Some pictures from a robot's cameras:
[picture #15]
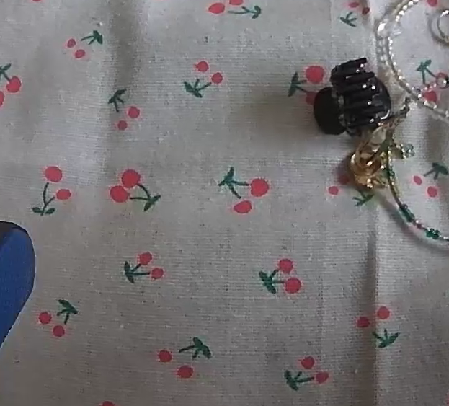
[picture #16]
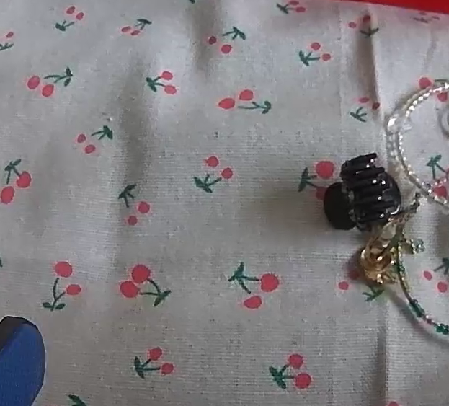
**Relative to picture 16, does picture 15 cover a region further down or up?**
Down.

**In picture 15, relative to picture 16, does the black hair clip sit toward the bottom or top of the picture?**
Top.

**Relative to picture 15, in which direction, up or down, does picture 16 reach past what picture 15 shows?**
Up.

